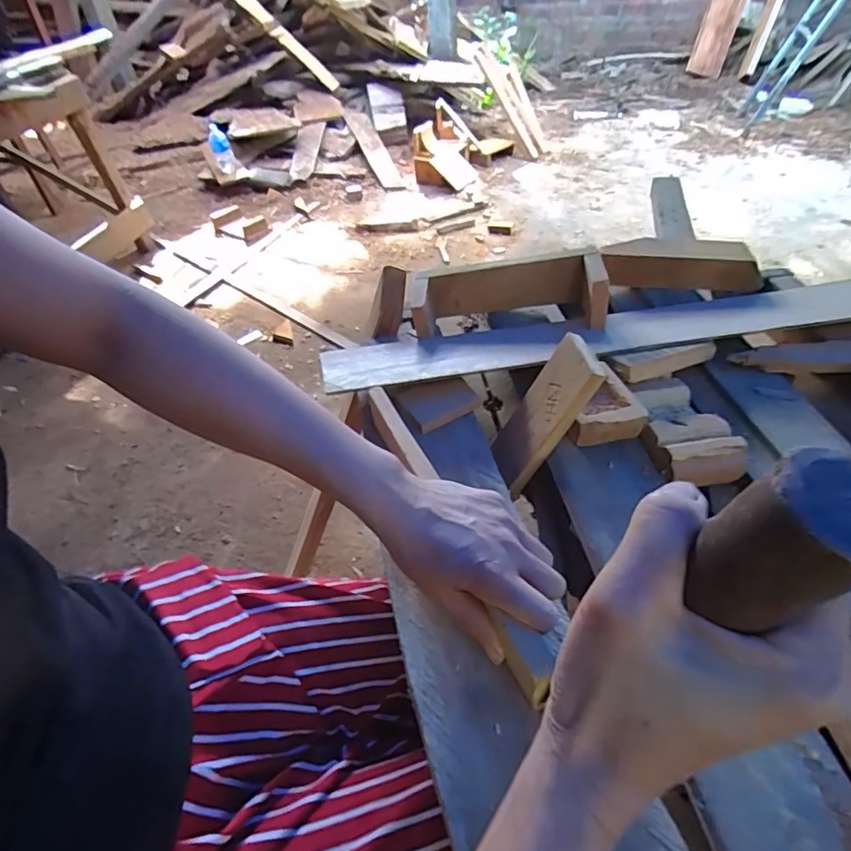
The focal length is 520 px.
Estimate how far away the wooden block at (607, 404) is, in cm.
47.6
